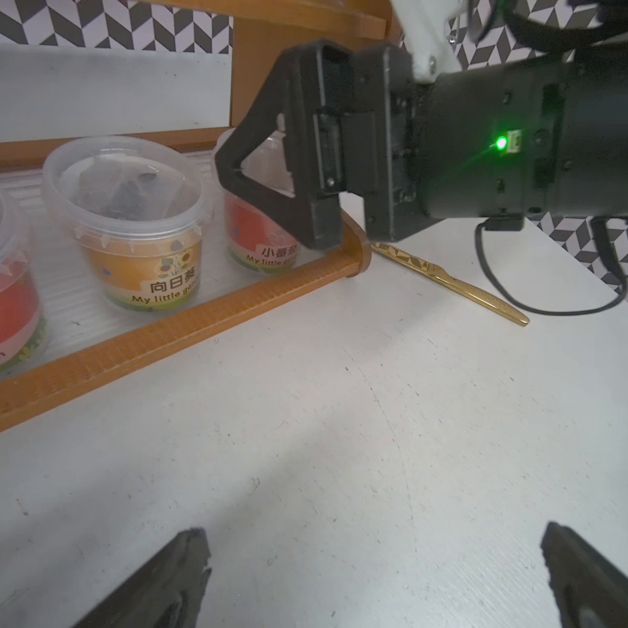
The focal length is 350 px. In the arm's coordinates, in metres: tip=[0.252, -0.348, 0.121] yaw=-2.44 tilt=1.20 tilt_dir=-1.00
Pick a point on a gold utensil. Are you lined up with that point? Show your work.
Gold utensil: at (451, 281)
Going straight down, the gripper lands at: (289, 591)
Error right in the picture ≈ 0.131 m
Error up in the picture ≈ 0.247 m
Picture right, in the arm's axes = (cos(yaw), sin(yaw)) = (cos(-2.44), sin(-2.44)) = (-0.764, -0.645)
Picture up, in the arm's axes = (-sin(yaw), cos(yaw)) = (0.645, -0.764)
Move = error right * picture right + error up * picture up = 0.131 * (-0.764, -0.645) + 0.247 * (0.645, -0.764) = (0.059, -0.273) m
Target = tip + move = (0.252, -0.348) + (0.059, -0.273) = (0.311, -0.621) m
Length of the move = sqrt(0.059^2 + (-0.273)^2) = 0.279 m
Lined up (within 0.02 m)? 0.279 >= 0.02, so no
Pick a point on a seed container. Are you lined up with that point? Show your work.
Seed container: at (261, 237)
Going straight down, the gripper lands at: (289, 591)
Error right in the picture ≈ -0.050 m
Error up in the picture ≈ 0.185 m
Picture right, in the arm's axes = (cos(yaw), sin(yaw)) = (cos(-2.44), sin(-2.44)) = (-0.764, -0.645)
Picture up, in the arm's axes = (-sin(yaw), cos(yaw)) = (0.645, -0.764)
Move = error right * picture right + error up * picture up = -0.050 * (-0.764, -0.645) + 0.185 * (0.645, -0.764) = (0.158, -0.109) m
Target = tip + move = (0.252, -0.348) + (0.158, -0.109) = (0.410, -0.457) m
Length of the move = sqrt(0.158^2 + (-0.109)^2) = 0.192 m
Lined up (within 0.02 m)? 0.192 >= 0.02, so no
